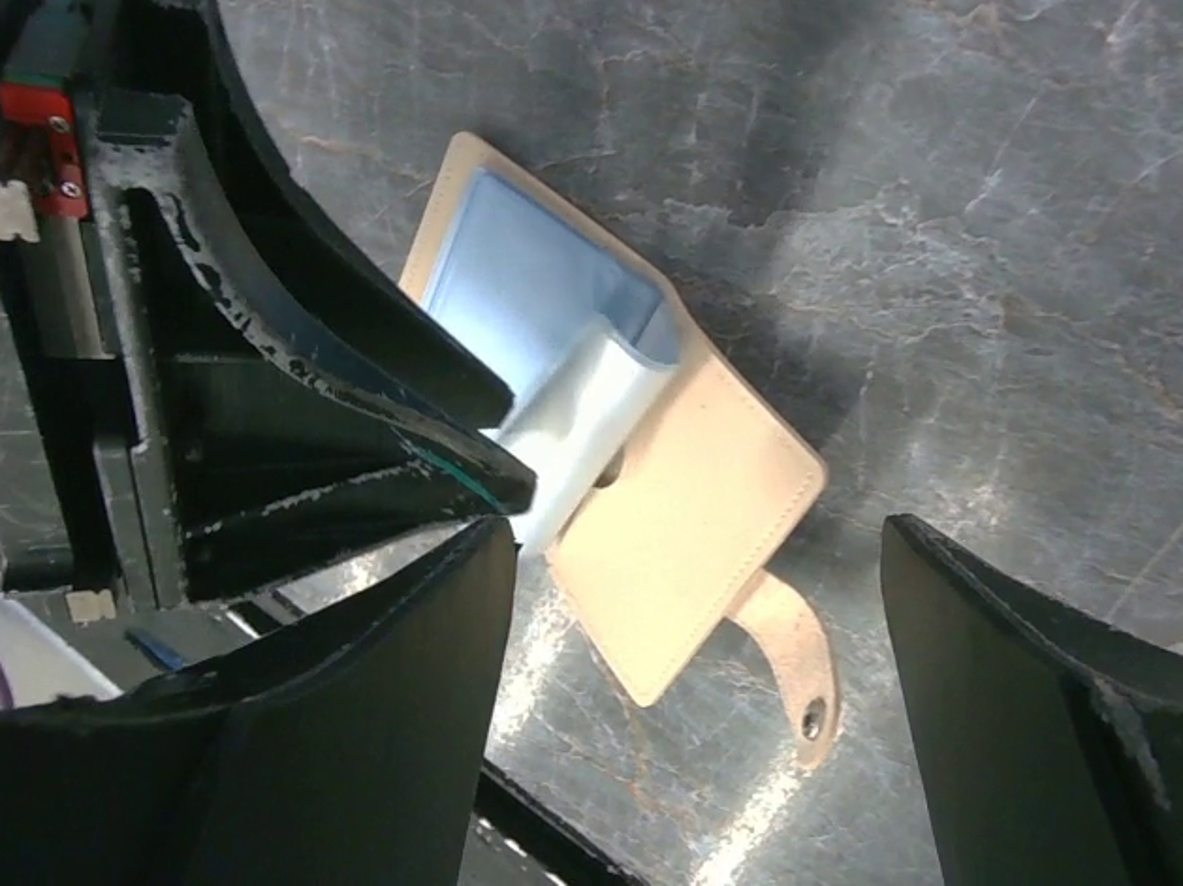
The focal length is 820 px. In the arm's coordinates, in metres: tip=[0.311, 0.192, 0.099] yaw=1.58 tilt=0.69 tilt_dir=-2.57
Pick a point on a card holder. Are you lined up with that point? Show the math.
Card holder: pixel (661, 548)
Spot straight below the gripper: (803, 433)
Gap right in the picture ≈ -0.040 m
Gap up in the picture ≈ -0.040 m
Picture right, in the arm's axes = (cos(yaw), sin(yaw)) = (cos(1.58), sin(1.58)) = (-0.009, 1.000)
Picture up, in the arm's axes = (-sin(yaw), cos(yaw)) = (-1.000, -0.009)
Move = gap right * picture right + gap up * picture up = -0.040 * (-0.009, 1.000) + (-0.040) * (-1.000, -0.009) = (0.040, -0.040) m
New position = tip + move = (0.311, 0.192) + (0.040, -0.040) = (0.351, 0.152) m
Length of the move = sqrt(0.040^2 + (-0.040)^2) = 0.057 m
Lined up (within 0.02 m)? 0.057 >= 0.02, so no
